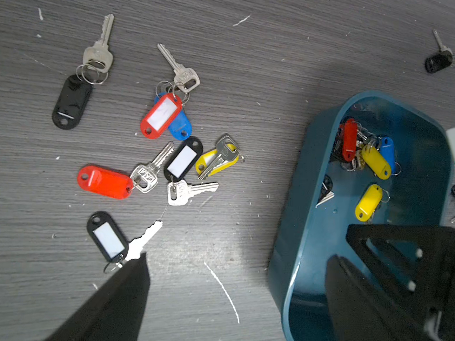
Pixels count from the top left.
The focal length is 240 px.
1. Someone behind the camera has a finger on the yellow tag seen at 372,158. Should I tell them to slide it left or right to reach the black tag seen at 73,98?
left
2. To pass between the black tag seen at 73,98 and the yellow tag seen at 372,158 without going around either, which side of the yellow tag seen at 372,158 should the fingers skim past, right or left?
left
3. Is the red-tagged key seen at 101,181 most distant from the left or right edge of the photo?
right
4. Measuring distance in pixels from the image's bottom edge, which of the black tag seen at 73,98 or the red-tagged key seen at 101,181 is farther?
the black tag
